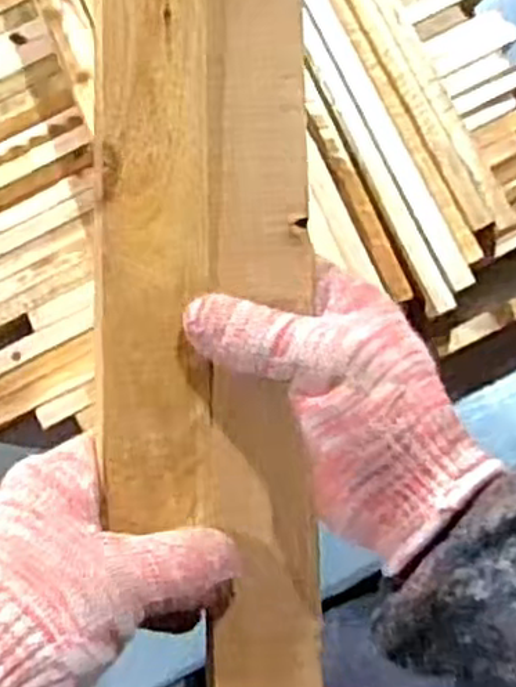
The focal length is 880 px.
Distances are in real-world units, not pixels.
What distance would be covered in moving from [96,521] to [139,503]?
0.02m

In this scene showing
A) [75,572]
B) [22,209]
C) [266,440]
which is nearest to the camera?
[75,572]

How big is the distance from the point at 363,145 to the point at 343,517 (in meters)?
0.36

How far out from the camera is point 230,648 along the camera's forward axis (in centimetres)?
39.9

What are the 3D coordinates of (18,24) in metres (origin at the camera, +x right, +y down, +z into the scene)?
(-0.201, -0.270, 0.700)

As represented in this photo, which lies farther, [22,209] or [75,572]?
[22,209]

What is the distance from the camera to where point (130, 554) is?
1.159ft

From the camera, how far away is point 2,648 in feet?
1.06

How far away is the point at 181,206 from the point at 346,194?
305 mm

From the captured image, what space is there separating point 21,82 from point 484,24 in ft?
1.31

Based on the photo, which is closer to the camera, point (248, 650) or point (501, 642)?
point (501, 642)

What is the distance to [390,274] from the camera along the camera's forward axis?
66.0 centimetres

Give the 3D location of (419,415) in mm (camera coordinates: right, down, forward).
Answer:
(62, 27, 370)

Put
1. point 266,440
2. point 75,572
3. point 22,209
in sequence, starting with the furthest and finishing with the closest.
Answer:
point 22,209, point 266,440, point 75,572

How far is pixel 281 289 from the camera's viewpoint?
397 millimetres

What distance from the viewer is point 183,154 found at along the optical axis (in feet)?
1.25

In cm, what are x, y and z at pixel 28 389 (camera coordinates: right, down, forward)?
(-17.6, 3.4, 66.8)

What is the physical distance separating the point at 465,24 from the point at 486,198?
0.623 feet

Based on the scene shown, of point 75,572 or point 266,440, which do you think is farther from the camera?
point 266,440

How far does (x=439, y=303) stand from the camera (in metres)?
0.66

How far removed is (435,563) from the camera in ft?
1.18

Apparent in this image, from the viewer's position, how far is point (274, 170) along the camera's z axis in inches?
15.54

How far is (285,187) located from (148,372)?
0.10m
